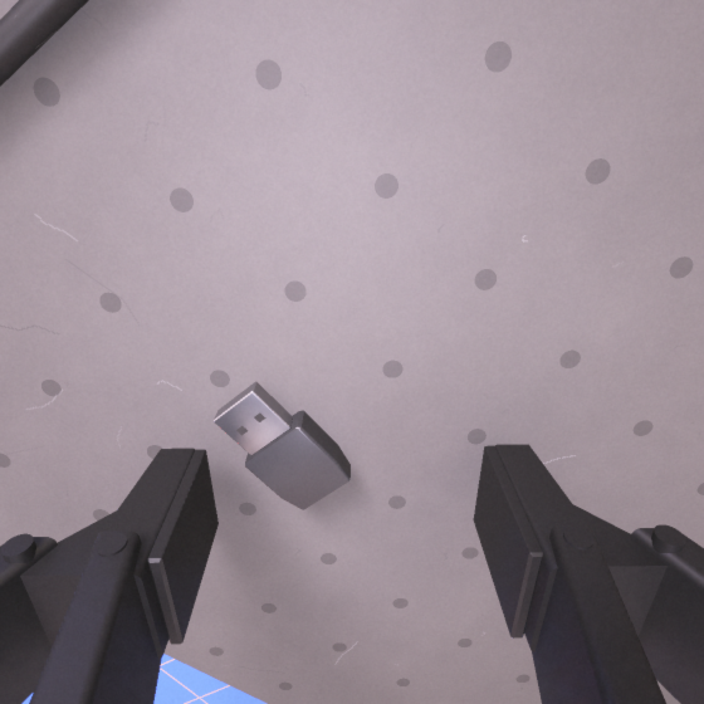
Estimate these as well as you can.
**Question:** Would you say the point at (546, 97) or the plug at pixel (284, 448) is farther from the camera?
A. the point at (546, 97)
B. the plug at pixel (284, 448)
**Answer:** B

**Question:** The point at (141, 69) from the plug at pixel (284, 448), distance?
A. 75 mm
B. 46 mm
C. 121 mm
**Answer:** A

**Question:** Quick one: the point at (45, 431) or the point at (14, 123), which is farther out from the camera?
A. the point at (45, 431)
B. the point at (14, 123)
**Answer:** A

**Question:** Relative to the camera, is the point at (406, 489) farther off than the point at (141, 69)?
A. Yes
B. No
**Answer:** A

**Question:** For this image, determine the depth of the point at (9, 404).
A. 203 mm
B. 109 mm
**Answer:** B

